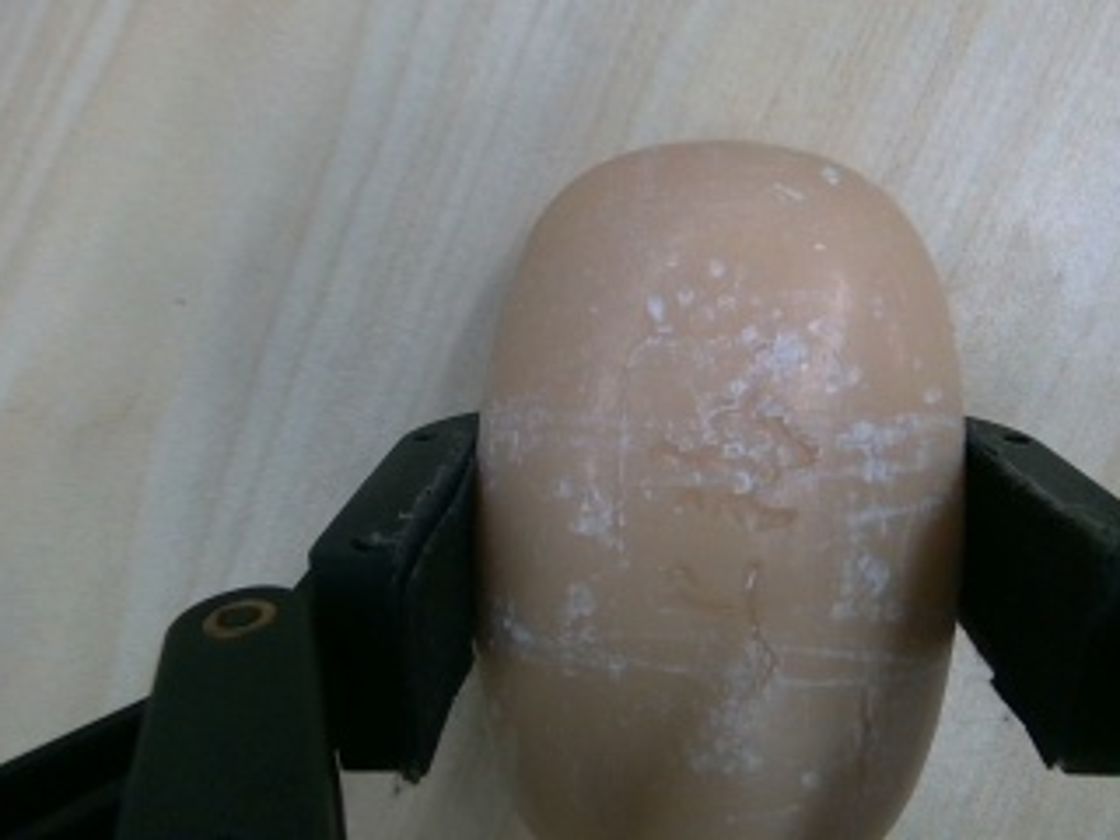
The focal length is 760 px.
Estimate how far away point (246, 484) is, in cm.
11.1
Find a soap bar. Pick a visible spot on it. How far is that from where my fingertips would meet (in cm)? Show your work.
Where the fingertips would meet: pixel (709, 470), depth: about 11.4 cm
Soap bar: pixel (722, 414), depth: about 7.3 cm
Ahead = object depth - fingertip depth = 7.3 - 11.4 = -4.1 cm
Right of the fingertips: about -0.2 cm
Down from the fingertips: about -0.8 cm
Distance = sqrt(ahead^2 + right^2 + down^2) = sqrt((-4.1)^2 + (-0.2)^2 + (-0.8)^2) = 4.2 cm
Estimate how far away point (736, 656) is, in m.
0.072
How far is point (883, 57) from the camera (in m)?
0.109
